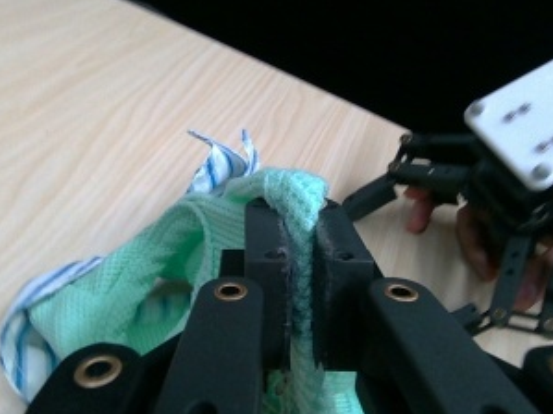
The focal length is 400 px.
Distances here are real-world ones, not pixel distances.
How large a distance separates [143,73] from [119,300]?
0.764 feet

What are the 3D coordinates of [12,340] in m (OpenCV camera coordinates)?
(-0.120, 0.061, 0.175)

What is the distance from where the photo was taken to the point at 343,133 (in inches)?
14.49

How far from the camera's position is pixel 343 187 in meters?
0.320

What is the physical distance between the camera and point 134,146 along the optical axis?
28.6 centimetres

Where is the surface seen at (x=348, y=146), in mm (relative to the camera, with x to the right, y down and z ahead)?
(63, -53, 358)

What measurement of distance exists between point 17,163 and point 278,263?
24.1 centimetres

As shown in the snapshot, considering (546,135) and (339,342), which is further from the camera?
(546,135)

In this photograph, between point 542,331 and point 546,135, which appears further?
point 542,331

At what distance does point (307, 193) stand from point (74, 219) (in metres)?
0.187

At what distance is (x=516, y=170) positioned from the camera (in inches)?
7.30

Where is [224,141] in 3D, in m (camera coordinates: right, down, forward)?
(-0.042, -0.052, 0.318)

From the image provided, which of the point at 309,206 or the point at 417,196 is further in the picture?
the point at 417,196

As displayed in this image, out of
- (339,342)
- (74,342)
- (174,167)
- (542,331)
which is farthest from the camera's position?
(174,167)

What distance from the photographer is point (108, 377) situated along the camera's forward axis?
0.180 feet

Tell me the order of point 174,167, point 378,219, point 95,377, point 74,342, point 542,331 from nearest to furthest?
point 95,377 → point 74,342 → point 542,331 → point 174,167 → point 378,219

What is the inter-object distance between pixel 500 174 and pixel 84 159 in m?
0.252

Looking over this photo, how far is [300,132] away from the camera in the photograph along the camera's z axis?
0.352 meters

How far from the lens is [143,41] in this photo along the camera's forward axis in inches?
14.96

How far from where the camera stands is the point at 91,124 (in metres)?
0.289

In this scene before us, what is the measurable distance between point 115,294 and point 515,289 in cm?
20.5

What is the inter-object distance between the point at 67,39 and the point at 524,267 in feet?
1.288

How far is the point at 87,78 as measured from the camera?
32.2cm
